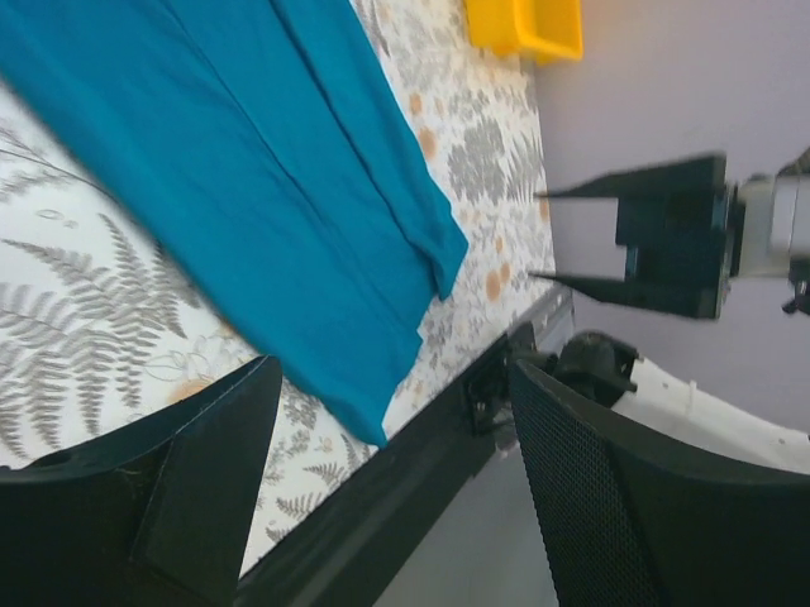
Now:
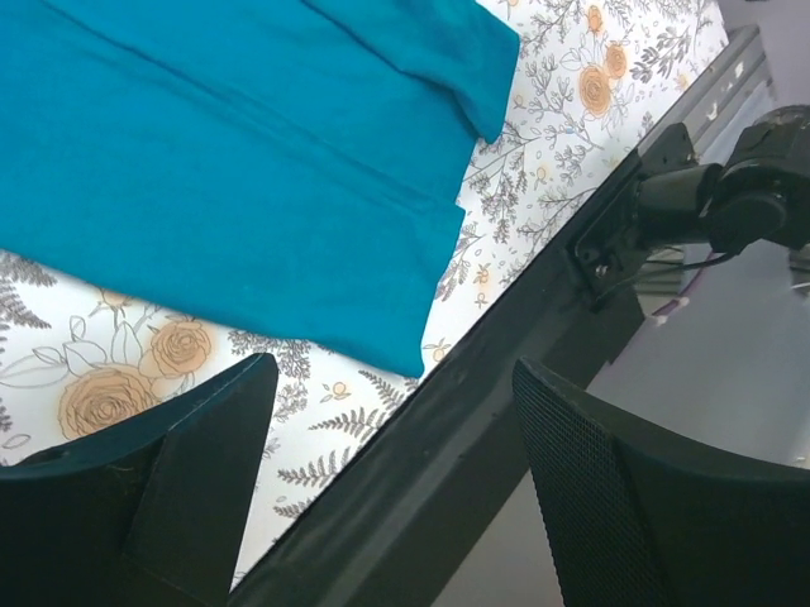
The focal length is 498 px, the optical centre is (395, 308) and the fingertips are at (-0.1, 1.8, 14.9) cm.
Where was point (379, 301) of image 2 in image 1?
[365, 386]
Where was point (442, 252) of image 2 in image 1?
[406, 363]
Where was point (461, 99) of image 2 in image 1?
[436, 268]
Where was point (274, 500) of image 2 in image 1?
[267, 521]
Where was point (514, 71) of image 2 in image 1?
[462, 261]
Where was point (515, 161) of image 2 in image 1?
[448, 316]
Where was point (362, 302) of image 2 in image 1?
[356, 383]
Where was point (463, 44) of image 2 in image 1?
[443, 236]
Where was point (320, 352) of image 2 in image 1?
[324, 411]
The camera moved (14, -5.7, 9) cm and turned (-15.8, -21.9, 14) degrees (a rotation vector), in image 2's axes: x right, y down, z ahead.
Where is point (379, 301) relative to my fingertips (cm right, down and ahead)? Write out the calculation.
Same point in image 1: (365, 386)
Lens distortion: small
With the camera's turn undone = (365, 386) rotated by (15.8, 21.9, -14) degrees = (564, 229)
Parallax in x = 564 - 379 = 185 px
Pixels from centre = 564 - 395 = 169 px
Depth = (focal length × move right - pixels from centre × move ahead) / parallax = (498 × 14 - 169 × 9) / 185 = (6972 - 1521) / 185 = 5451 / 185 = 29.5 cm
Right of the camera = (x - centre x) × depth / focal length = (379 - 395) × 29.5 / 498 = -0.9 cm
Down from the camera = (y - centre y) × depth / focal length = (301 - 308) × 29.5 / 498 = -0.4 cm
Offset = (right, down, depth) - fingertips = (-0.9, -0.4, 29.5) - (-0.1, 1.8, 14.9) = (-0.8, -2.2, 14.6) cm
Would the fingertips close on that exact spot? no
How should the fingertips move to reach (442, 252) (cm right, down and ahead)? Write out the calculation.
Same point in image 1: (406, 363)
Lens distortion: small
With the camera's turn undone = (406, 363) rotated by (15.8, 21.9, -14) degrees = (605, 193)
Parallax in x = 605 - 442 = 163 px
Pixels from centre = 605 - 395 = 210 px
Depth = (focal length × move right - pixels from centre × move ahead) / parallax = (498 × 14 - 210 × 9) / 163 = (6972 - 1890) / 163 = 5082 / 163 = 31.2 cm
Right of the camera = (x - centre x) × depth / focal length = (442 - 395) × 31.2 / 498 = 2.9 cm
Down from the camera = (y - centre y) × depth / focal length = (252 - 308) × 31.2 / 498 = -3.5 cm
Offset = (right, down, depth) - fingertips = (2.9, -3.5, 31.2) - (-0.1, 1.8, 14.9) = (3.0, -5.3, 16.3) cm
Would the fingertips close on that exact spot? no
